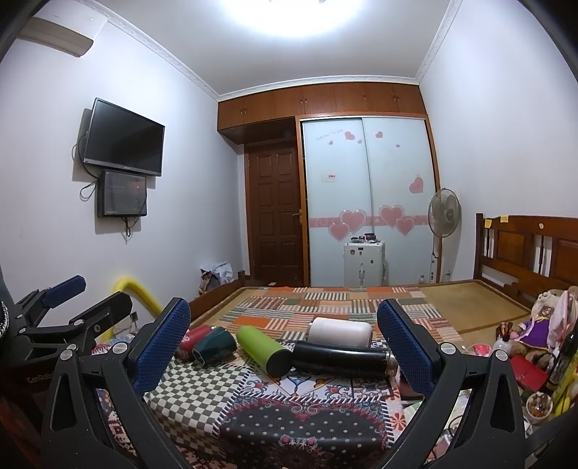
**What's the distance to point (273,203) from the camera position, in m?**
3.056

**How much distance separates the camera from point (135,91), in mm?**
1150

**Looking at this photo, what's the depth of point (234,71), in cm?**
188.0

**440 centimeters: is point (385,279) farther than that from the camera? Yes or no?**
no

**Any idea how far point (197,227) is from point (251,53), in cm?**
186.5

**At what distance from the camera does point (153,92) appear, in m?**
1.346

